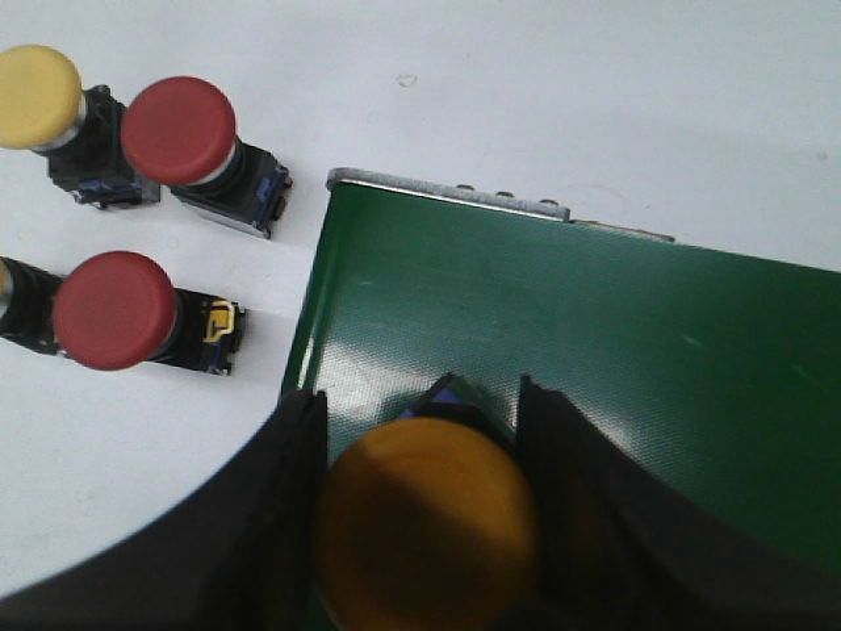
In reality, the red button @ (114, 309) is 4 cm wide.
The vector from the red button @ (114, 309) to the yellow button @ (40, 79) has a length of 9 cm.
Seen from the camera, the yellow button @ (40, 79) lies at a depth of 22 cm.
